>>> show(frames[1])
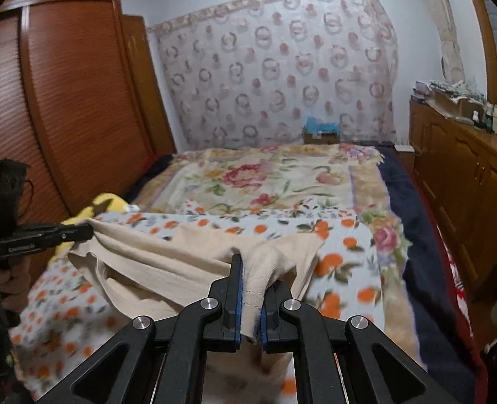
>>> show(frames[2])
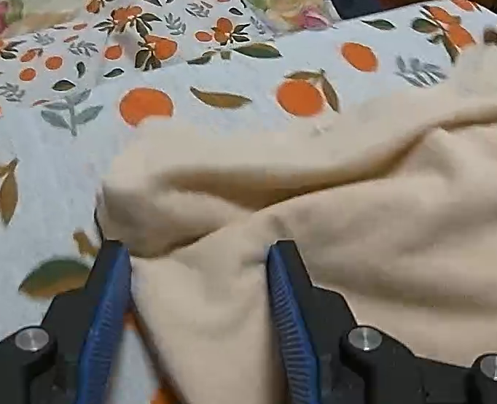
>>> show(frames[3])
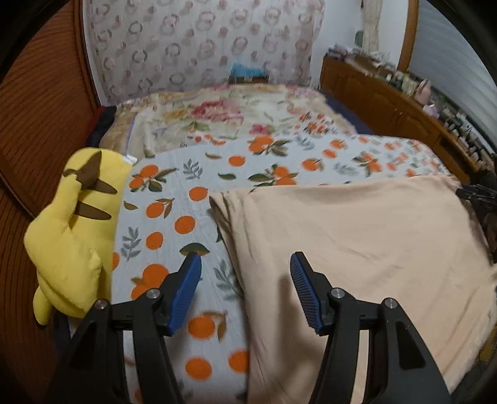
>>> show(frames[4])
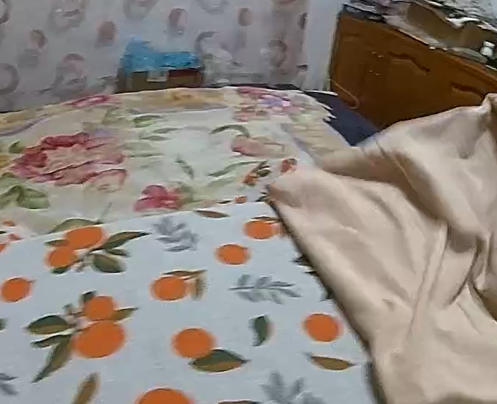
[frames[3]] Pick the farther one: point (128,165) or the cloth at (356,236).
Point (128,165)
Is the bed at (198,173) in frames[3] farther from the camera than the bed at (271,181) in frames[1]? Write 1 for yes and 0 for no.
0
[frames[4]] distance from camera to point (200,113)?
~1249 mm
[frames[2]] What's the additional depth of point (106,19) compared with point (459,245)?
~400 mm
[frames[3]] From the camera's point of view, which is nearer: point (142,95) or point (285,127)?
Point (285,127)
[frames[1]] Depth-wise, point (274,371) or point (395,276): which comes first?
Point (274,371)
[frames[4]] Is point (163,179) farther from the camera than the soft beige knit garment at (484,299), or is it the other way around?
Point (163,179)
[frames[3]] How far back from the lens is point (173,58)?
~1290 mm
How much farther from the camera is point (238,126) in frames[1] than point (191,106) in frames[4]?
841 mm
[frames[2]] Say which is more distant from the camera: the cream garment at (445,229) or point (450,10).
Point (450,10)
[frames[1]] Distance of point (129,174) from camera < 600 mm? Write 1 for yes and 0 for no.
0
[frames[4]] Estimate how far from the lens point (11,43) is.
~1651 mm
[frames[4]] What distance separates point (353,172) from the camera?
~332 mm
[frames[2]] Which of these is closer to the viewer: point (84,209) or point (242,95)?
Point (84,209)
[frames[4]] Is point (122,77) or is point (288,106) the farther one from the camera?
Point (122,77)
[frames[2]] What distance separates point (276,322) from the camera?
~111 mm
